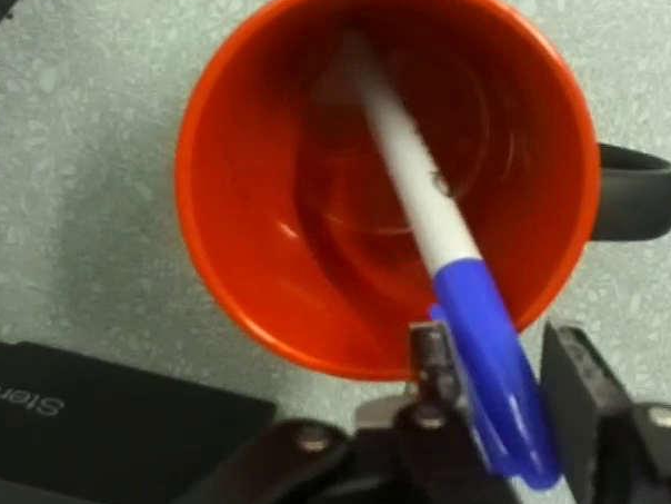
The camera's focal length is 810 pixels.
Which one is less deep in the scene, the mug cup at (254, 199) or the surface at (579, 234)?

That's the surface at (579, 234).

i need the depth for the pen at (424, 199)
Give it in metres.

I'd estimate 0.187 metres.

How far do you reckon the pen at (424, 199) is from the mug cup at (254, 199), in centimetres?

I'd say 4.7 centimetres.

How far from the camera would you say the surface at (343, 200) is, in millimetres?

I'd estimate 242 millimetres.

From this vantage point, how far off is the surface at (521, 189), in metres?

Approximately 0.212 metres.

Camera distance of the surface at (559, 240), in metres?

I'd estimate 0.180 metres.

